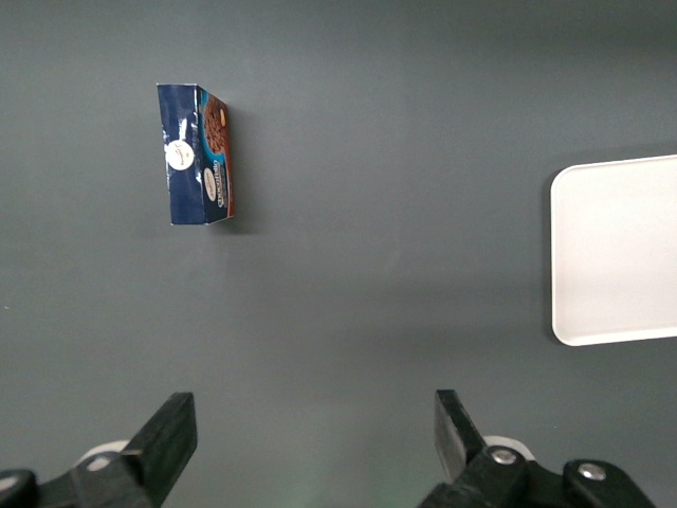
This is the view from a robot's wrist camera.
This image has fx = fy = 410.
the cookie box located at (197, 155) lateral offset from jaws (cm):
left 14.7
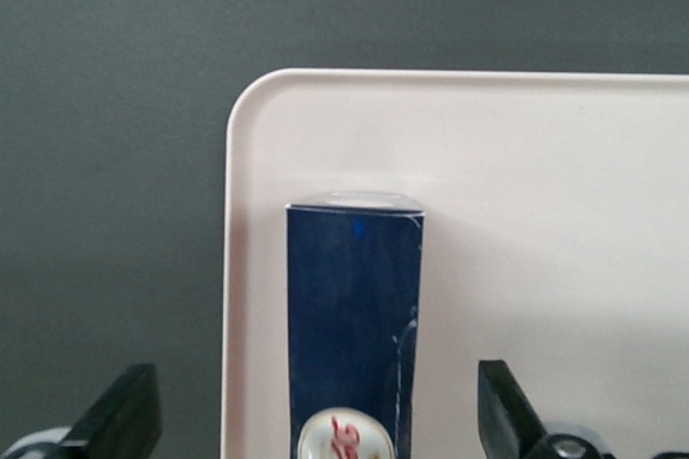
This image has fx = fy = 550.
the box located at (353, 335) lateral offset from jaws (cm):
right 1.2
